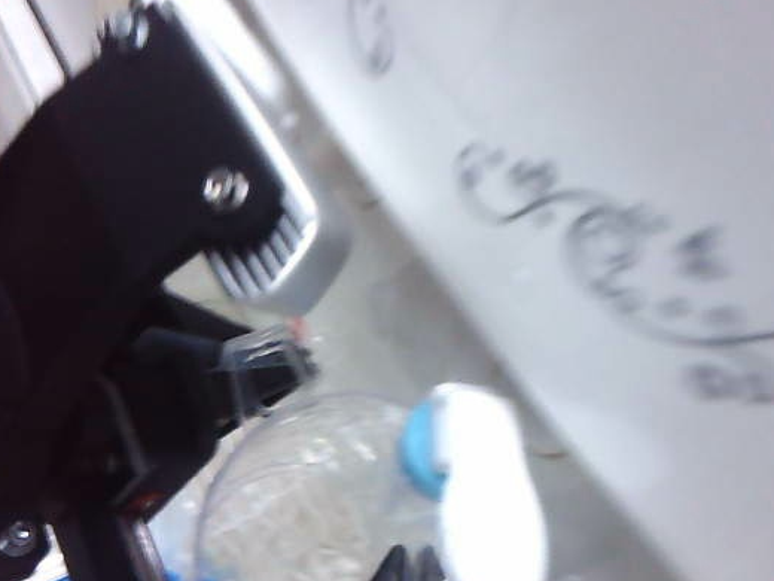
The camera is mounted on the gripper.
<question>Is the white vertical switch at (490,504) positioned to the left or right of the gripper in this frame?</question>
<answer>right</answer>
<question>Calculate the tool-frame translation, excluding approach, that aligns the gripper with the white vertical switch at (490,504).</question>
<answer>0.012 m to the right / 0.024 m down</answer>
